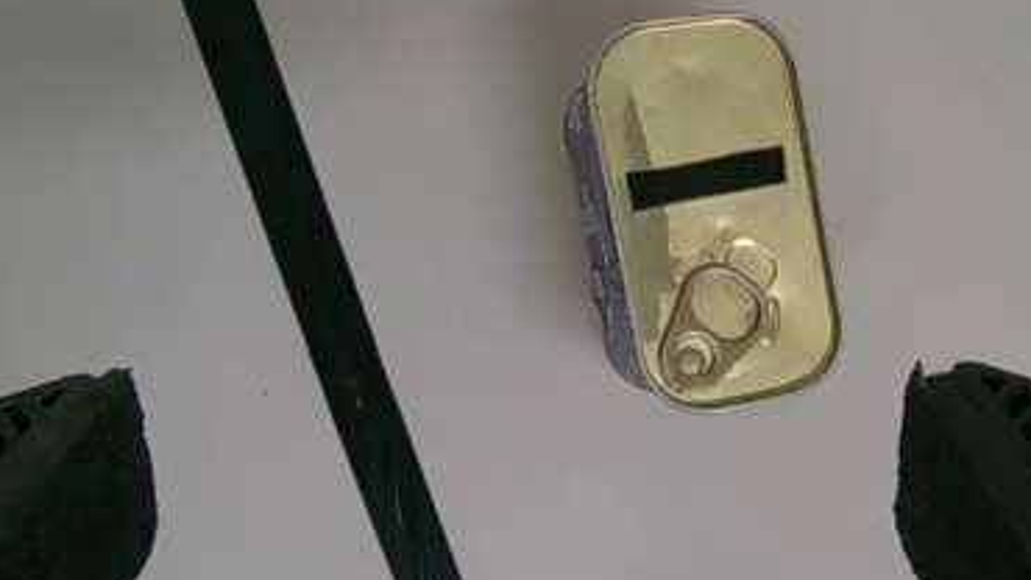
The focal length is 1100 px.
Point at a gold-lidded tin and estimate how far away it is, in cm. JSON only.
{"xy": [686, 126], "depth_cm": 28.2}
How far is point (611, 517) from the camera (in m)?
0.324
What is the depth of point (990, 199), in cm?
35.5
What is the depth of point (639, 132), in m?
0.280
